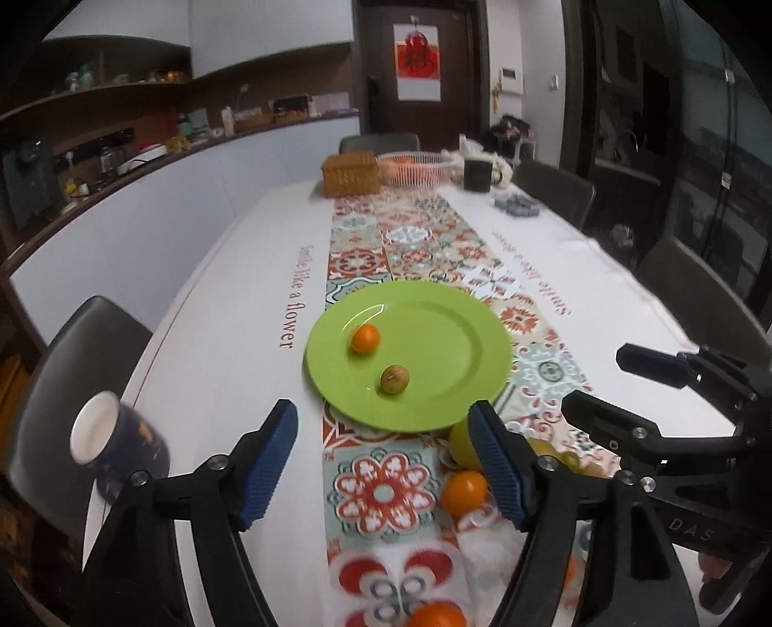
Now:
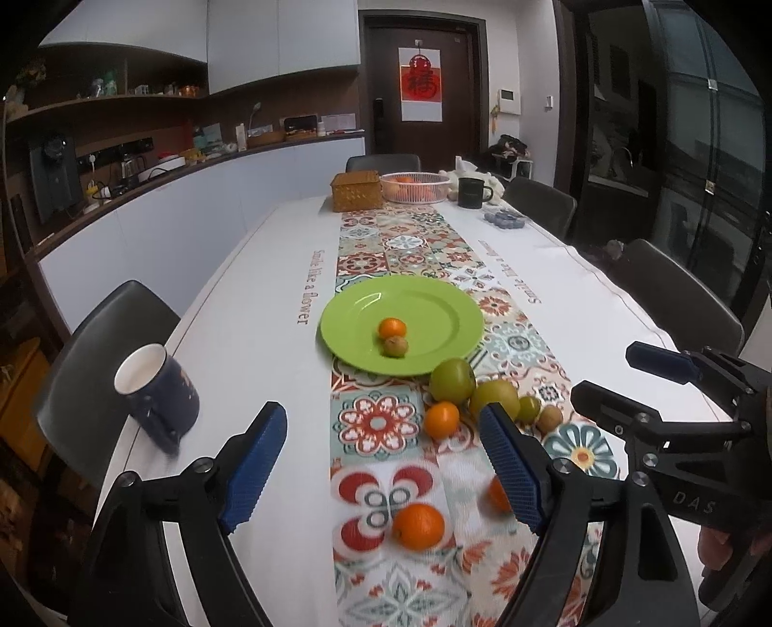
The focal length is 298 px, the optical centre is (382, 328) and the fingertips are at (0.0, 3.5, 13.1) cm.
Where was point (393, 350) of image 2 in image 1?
[399, 388]
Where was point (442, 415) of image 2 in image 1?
[466, 486]
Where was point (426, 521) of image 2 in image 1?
[445, 617]
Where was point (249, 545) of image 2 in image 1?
out of view
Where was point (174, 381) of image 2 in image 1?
[133, 442]
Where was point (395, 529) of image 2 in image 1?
[408, 624]
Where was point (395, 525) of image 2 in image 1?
[408, 621]
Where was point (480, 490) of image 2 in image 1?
[507, 572]
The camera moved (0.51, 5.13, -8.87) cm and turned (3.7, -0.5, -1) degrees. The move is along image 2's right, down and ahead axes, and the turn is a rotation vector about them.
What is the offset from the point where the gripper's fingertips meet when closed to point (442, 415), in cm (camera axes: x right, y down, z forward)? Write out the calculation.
Match in image 1: (466, 486)
Lens distortion: too large to triangulate
Depth by eye ~ 26.8 cm
Right of the camera ~ 5.6 cm
Down from the camera ~ 8.2 cm
Offset = (right, down, depth) - fingertips = (5.6, 8.2, 26.8) - (0.0, 3.5, 13.1) = (5.6, 4.7, 13.7) cm
Between the fingers? no
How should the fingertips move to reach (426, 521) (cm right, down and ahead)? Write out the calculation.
Match in image 1: (445, 617)
Lens distortion: too large to triangulate
Depth by eye ~ 18.1 cm
Right of the camera ~ 3.2 cm
Down from the camera ~ 14.1 cm
Offset = (right, down, depth) - fingertips = (3.2, 14.1, 18.1) - (0.0, 3.5, 13.1) = (3.2, 10.6, 5.0) cm
Between the fingers? no
